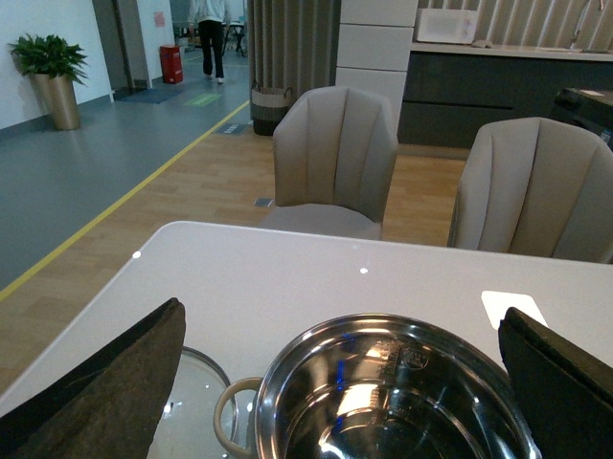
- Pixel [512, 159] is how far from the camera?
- 110.5 centimeters
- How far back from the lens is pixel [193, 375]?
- 50.2 centimeters
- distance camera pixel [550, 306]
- 65.3 centimeters
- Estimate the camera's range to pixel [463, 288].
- 68.7 centimeters
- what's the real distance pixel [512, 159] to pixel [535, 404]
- 118.8 centimeters
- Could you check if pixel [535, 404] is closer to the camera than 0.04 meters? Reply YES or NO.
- NO
